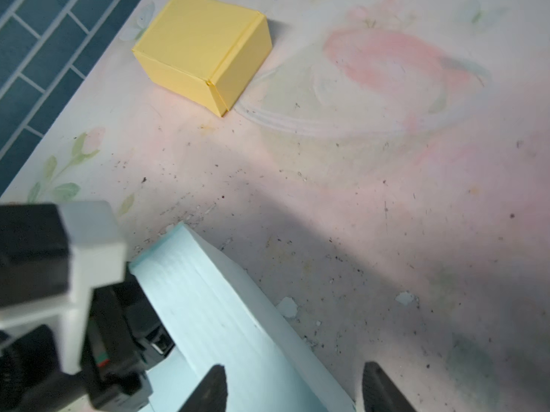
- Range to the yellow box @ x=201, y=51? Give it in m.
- 0.295 m
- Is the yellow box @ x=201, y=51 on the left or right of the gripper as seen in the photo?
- left
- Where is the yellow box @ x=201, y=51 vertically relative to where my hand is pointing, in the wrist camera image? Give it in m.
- 0.132 m up
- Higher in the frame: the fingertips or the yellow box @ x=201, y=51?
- the yellow box @ x=201, y=51
